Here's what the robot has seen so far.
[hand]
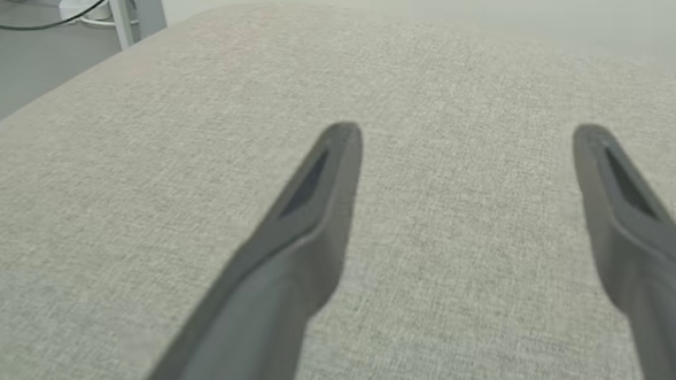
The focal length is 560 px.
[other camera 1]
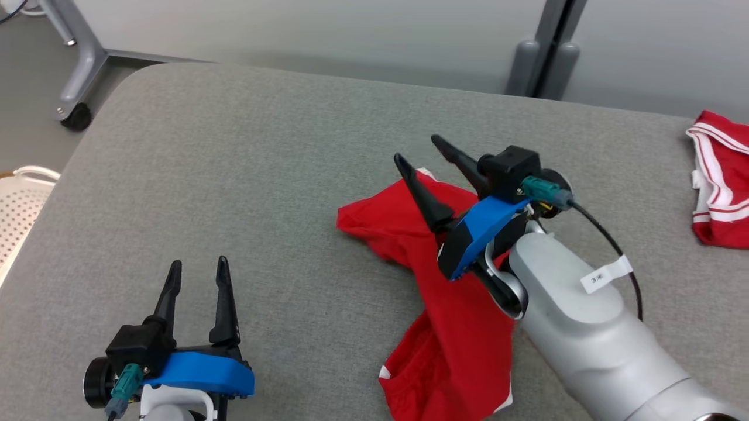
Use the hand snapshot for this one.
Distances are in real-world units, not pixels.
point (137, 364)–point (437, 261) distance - 0.109 m.
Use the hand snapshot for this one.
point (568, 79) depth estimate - 0.334 m.
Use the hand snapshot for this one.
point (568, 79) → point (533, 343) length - 0.200 m.
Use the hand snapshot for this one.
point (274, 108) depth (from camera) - 0.328 m.
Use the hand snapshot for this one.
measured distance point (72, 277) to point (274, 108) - 0.126 m.
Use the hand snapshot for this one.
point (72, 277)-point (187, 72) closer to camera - Point (72, 277).
